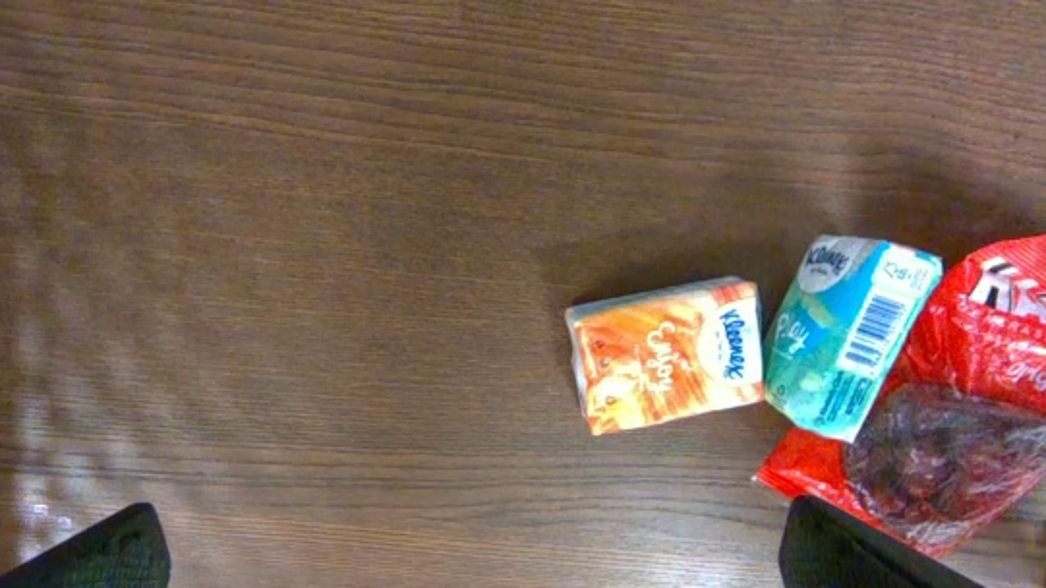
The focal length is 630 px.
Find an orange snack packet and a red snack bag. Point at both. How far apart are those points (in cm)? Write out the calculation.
Orange snack packet: at (668, 341), depth ≈ 25.6 cm
Red snack bag: at (983, 416), depth ≈ 25.2 cm
Gap in the image plane ≈ 13.1 cm
Depth gap = 25.6 − 25.2 = 0.4 cm
Straight-line distance = √(gap in the image plane² + depth gap²) = √(13.1² + 0.4²) = 13.1 cm
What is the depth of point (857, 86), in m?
0.263
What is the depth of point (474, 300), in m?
0.279
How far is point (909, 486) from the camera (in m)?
0.260
